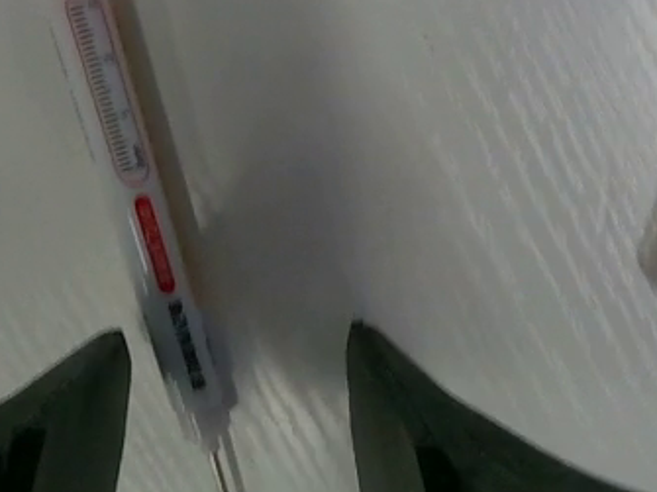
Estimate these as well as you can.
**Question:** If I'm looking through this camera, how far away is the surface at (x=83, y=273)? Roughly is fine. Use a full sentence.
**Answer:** The depth of the surface at (x=83, y=273) is 0.15 metres.

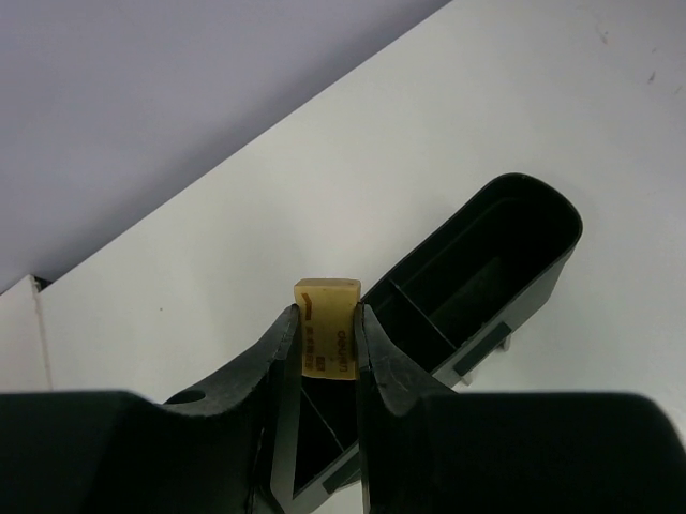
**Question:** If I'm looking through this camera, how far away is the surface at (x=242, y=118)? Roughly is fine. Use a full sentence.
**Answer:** The depth of the surface at (x=242, y=118) is 0.42 metres.

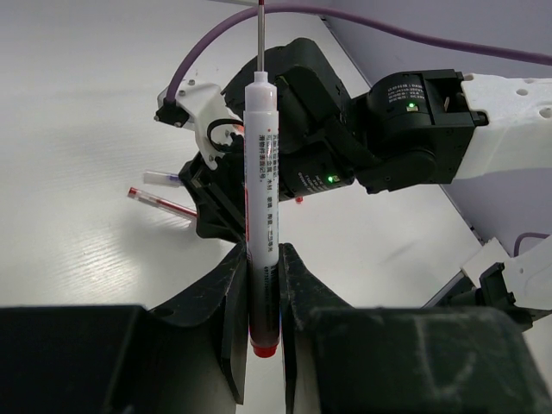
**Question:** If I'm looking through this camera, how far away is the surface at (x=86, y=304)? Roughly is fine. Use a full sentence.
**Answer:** The depth of the surface at (x=86, y=304) is 0.33 metres.

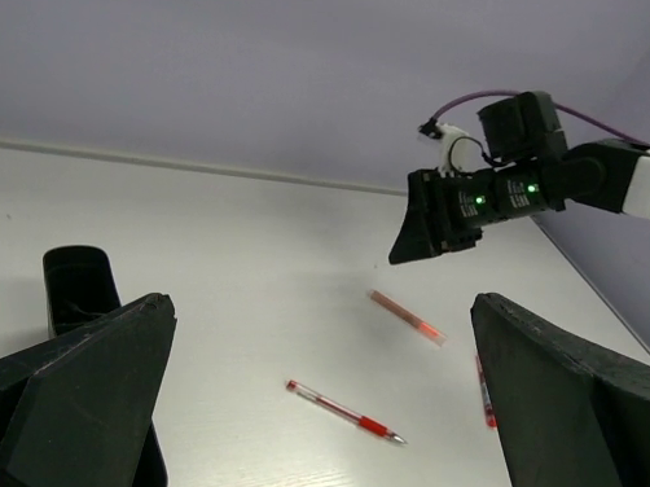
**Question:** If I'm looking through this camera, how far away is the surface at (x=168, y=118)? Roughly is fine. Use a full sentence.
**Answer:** The depth of the surface at (x=168, y=118) is 0.74 metres.

